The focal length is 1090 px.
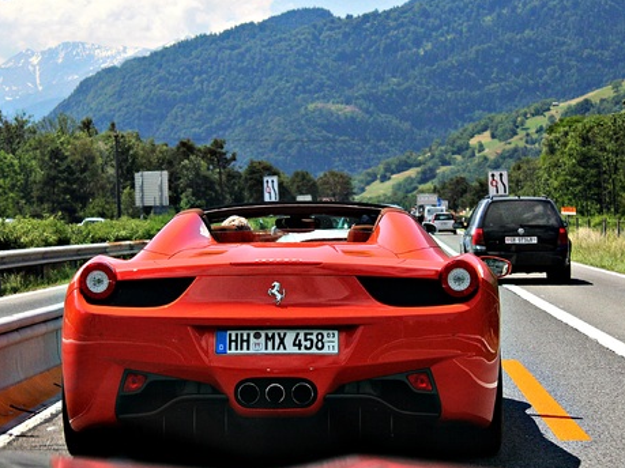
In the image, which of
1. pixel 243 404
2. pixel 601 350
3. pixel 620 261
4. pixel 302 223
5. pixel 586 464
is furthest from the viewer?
pixel 620 261

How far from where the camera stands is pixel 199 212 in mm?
6238

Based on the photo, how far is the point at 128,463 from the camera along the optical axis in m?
2.79

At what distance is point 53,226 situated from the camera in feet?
101

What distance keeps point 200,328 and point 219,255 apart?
512 mm

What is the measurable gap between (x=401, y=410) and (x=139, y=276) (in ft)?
4.36

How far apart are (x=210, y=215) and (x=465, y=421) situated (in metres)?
2.62

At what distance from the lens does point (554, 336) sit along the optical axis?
39.1 ft

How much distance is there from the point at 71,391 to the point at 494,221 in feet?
55.9

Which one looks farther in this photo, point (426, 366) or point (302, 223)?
point (302, 223)

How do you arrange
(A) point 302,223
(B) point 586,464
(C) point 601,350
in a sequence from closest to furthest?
(B) point 586,464
(A) point 302,223
(C) point 601,350

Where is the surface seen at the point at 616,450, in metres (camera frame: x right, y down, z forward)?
(1.64, 1.17, 5.92)

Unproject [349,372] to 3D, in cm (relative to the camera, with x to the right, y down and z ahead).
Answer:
(16, 59, 468)

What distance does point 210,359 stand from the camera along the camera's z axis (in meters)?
4.70

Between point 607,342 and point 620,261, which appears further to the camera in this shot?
point 620,261

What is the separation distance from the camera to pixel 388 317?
4768 millimetres

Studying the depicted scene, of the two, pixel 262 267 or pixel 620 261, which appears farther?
pixel 620 261

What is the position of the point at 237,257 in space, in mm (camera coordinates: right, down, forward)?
(-347, 110, 5023)

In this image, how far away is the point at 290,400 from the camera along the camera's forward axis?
469 centimetres

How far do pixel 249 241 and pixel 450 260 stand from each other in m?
1.51

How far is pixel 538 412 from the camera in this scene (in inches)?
283

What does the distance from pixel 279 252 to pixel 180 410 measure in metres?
0.90

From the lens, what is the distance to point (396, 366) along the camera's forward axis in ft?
15.6
